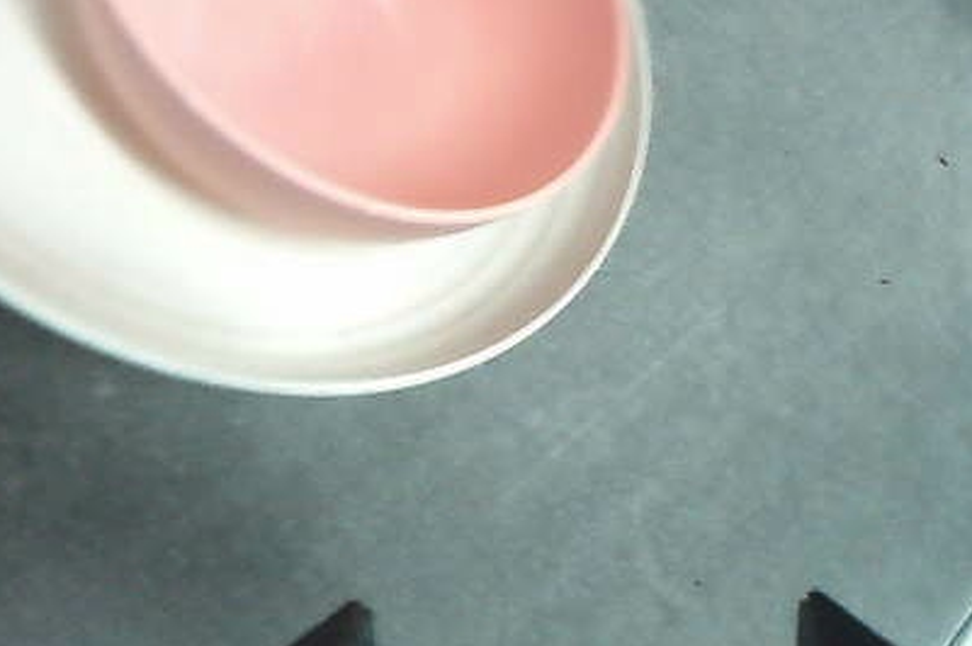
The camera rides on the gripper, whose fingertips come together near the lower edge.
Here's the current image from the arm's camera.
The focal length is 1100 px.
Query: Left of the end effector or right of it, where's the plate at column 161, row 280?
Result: left
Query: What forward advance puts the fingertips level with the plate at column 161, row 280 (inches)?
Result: 7.2
